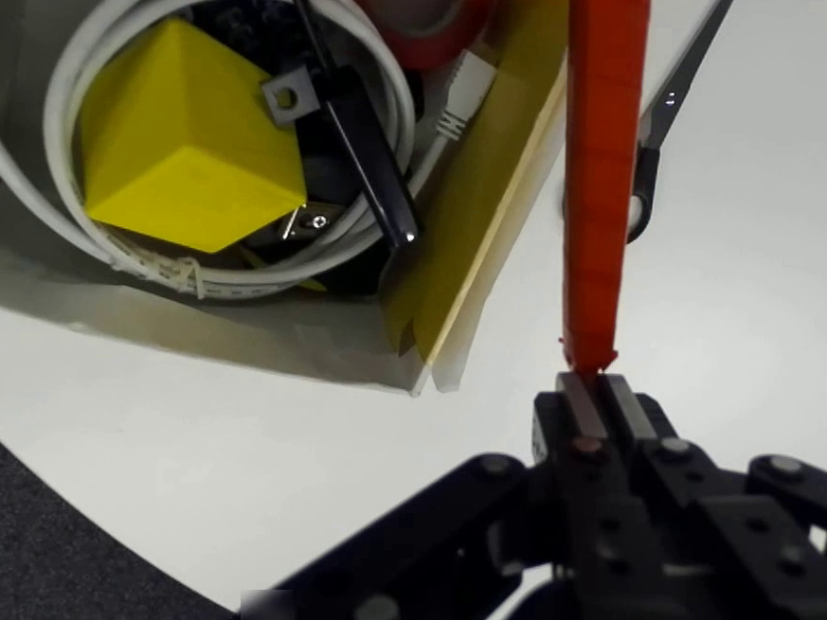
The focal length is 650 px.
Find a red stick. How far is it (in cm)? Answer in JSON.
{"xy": [604, 168], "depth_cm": 13.9}
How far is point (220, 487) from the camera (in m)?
0.373
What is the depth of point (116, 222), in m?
0.208
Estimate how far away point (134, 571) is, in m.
1.323
